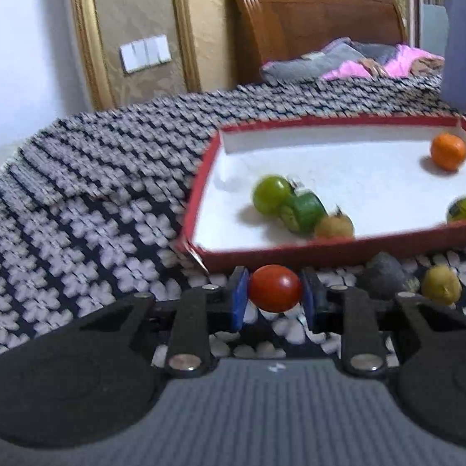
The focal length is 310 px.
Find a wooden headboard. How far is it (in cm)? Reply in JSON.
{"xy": [282, 19], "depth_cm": 119.0}
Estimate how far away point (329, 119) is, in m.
0.34
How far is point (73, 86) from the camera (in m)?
0.78
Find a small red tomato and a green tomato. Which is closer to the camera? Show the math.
Small red tomato: pixel (275, 289), depth ≈ 12.7 cm
Green tomato: pixel (273, 191), depth ≈ 24.8 cm
Compare the depths: 12.7 < 24.8
Closer to the camera: small red tomato
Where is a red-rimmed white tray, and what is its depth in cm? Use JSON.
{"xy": [372, 167], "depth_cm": 31.6}
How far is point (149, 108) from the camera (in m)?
0.59
